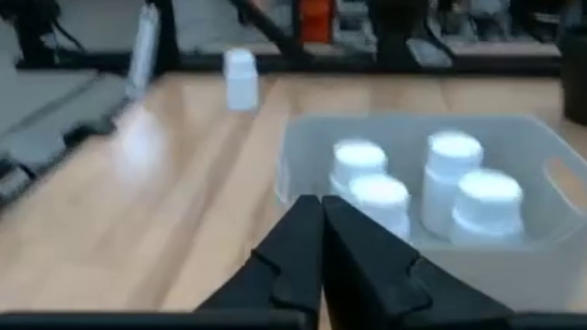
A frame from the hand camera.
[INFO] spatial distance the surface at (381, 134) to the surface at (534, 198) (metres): 0.123
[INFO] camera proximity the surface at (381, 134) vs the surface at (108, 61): surface at (381, 134)
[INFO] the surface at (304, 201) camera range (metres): 0.102
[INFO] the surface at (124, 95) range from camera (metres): 0.686
